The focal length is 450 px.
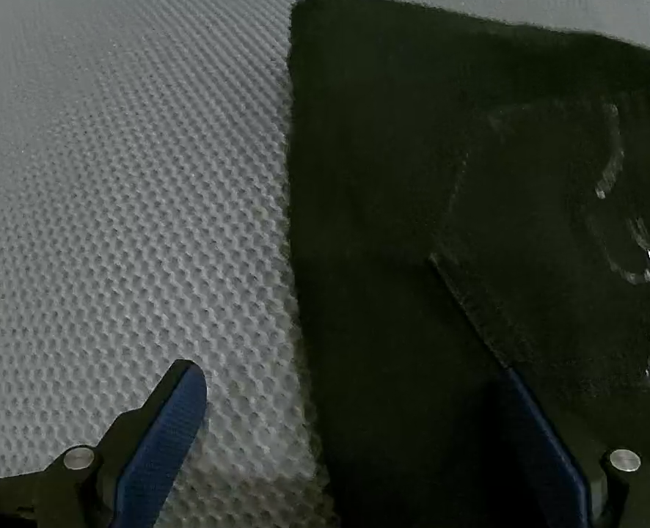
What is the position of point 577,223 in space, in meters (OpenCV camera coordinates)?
(0.091, -0.014, 0.146)

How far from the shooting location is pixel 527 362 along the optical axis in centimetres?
13.1

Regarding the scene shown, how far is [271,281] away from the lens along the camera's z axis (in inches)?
6.80

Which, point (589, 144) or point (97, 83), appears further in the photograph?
point (97, 83)

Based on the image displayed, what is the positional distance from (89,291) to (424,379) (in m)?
0.132

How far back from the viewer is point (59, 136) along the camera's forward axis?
0.199 m

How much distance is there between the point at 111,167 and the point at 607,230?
0.213m

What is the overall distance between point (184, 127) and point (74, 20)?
5.77 inches

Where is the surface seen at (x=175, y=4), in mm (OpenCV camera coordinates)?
(-98, -164, 244)

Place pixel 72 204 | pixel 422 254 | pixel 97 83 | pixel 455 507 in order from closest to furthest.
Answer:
pixel 455 507
pixel 422 254
pixel 72 204
pixel 97 83

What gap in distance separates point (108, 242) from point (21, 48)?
182 mm

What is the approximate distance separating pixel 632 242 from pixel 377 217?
99 mm

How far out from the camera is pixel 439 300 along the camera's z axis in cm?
14.1

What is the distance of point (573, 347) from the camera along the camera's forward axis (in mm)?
131

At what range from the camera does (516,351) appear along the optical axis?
0.133 metres

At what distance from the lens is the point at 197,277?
0.172 metres

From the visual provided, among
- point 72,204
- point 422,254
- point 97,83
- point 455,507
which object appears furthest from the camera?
point 97,83

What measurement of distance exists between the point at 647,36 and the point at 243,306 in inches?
15.14

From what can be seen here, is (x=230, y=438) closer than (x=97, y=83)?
Yes

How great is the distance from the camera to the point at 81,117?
204 millimetres

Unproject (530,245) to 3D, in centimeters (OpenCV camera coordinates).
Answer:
(7.0, -0.6, 14.4)

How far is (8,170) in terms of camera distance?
0.190 metres

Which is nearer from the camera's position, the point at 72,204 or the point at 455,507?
the point at 455,507
